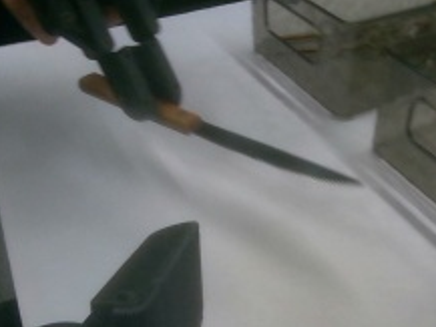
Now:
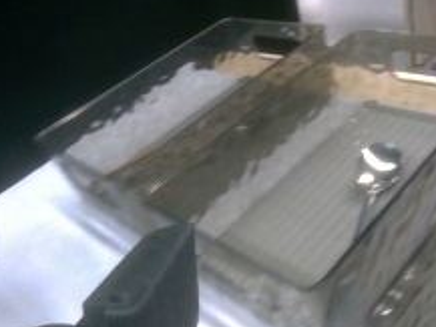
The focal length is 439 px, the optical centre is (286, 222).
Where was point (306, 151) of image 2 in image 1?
out of view
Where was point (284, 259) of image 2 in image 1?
out of view
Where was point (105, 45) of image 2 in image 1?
out of view
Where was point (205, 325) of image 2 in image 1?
[388, 205]
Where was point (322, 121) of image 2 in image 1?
out of view
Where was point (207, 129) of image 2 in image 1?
out of view
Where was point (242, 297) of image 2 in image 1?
out of view
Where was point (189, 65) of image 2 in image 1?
out of view
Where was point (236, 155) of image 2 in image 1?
out of view
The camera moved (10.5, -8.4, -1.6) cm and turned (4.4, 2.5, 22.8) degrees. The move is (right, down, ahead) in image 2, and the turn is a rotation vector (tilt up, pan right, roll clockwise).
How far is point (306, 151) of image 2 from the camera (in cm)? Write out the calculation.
Match in image 1: out of view, so can't triangulate
Depth by eye ~ 41.1 cm
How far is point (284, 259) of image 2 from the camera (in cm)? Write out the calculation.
Match in image 1: out of view, so can't triangulate
Depth by eye ~ 32.6 cm
